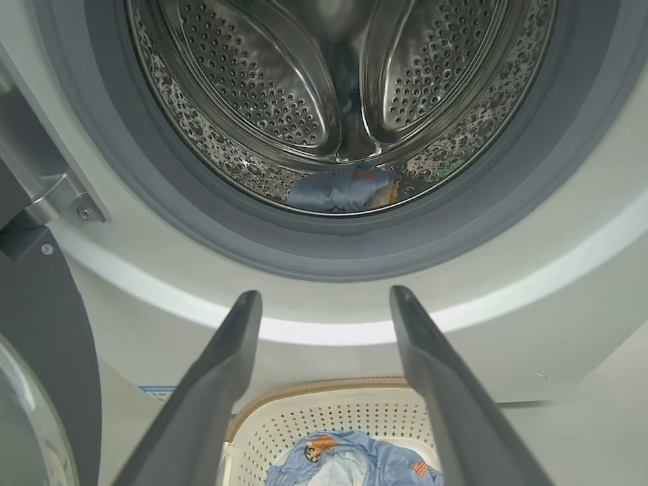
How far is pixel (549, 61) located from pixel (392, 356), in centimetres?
29.3
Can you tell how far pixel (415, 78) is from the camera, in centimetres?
49.0
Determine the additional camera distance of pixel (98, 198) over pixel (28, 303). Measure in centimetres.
4.8
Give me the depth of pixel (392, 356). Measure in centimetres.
36.0
